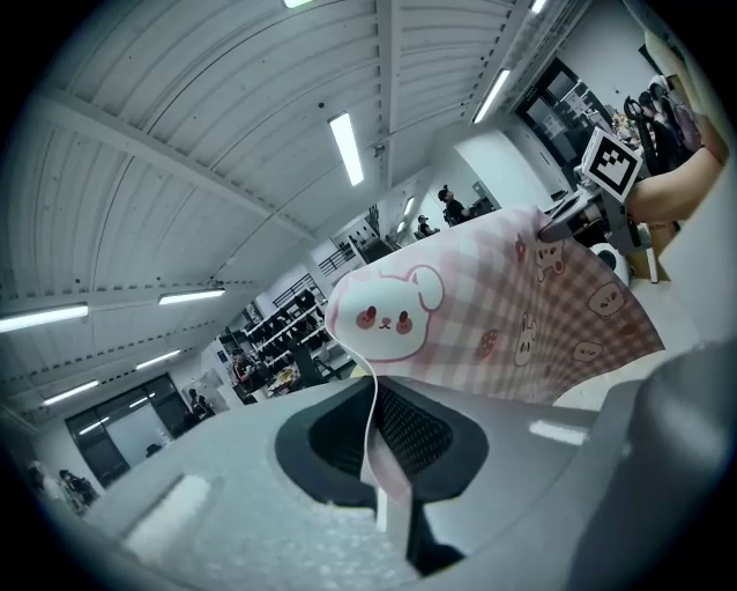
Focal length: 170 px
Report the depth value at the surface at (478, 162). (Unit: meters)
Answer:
2.34
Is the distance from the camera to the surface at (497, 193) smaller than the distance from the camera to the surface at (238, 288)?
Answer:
yes
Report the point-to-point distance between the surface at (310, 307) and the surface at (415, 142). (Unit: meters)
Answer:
3.64
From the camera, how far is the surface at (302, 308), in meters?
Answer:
3.33
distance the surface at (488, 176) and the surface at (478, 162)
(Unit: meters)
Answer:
0.30
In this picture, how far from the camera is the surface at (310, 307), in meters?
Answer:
3.32
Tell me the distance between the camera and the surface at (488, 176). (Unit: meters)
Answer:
2.37
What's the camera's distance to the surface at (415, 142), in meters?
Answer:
2.47
